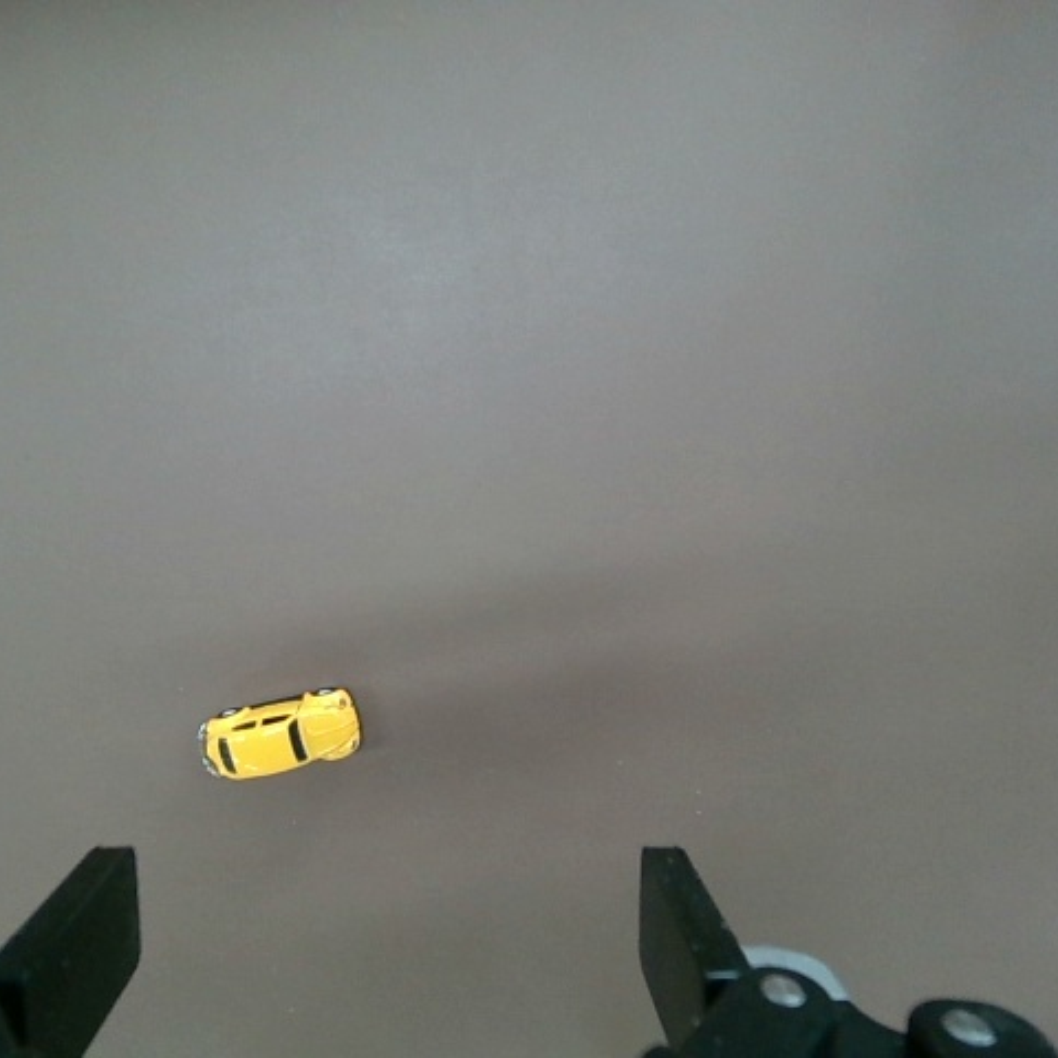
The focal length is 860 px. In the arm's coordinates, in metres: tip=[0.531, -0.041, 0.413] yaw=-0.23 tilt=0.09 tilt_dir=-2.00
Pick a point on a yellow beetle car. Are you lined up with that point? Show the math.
Yellow beetle car: pixel (278, 737)
Spot straight below the gripper: (441, 519)
Offset right in the picture ≈ -0.111 m
Offset up in the picture ≈ -0.140 m
Picture right, in the arm's axes = (cos(yaw), sin(yaw)) = (cos(-0.23), sin(-0.23)) = (0.974, -0.228)
Picture up, in the arm's axes = (-sin(yaw), cos(yaw)) = (0.228, 0.974)
Move = offset right × picture right + offset up × picture up = -0.111 × (0.974, -0.228) + (-0.140) × (0.228, 0.974) = (-0.140, -0.111) m
New position = tip + move = (0.531, -0.041) + (-0.140, -0.111) = (0.391, -0.152) m
Distance to move = √((-0.140)² + (-0.111)²) = 0.179 m
Lined up (within 0.02 m)? 0.179 ≥ 0.02, so no
